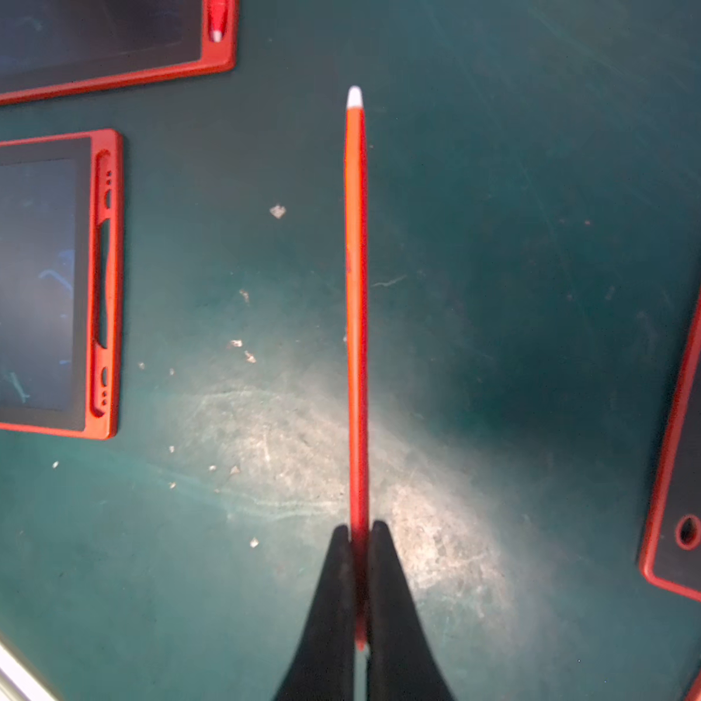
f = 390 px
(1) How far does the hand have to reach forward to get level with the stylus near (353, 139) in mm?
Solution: 37 millimeters
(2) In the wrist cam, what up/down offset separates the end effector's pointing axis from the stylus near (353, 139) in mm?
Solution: 83 millimeters up
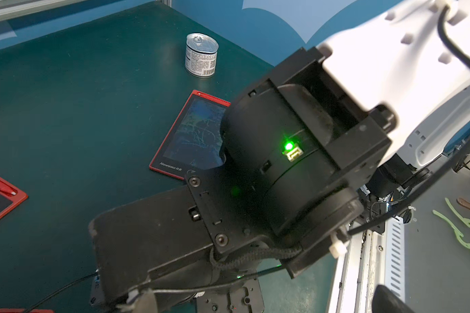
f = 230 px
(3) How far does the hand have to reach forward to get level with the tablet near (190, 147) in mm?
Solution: 325 millimeters
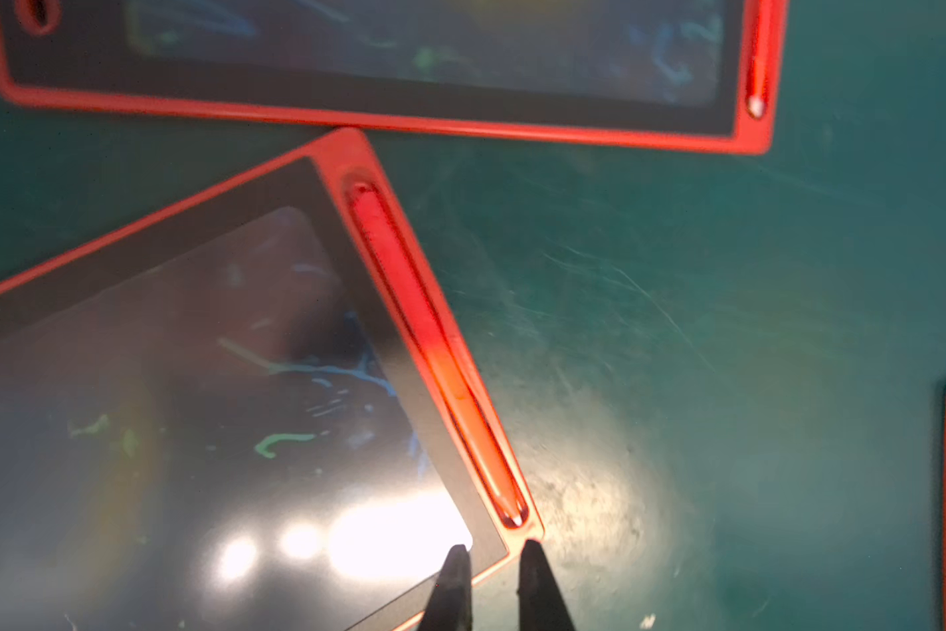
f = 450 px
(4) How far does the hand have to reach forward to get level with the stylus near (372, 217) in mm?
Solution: 61 millimeters
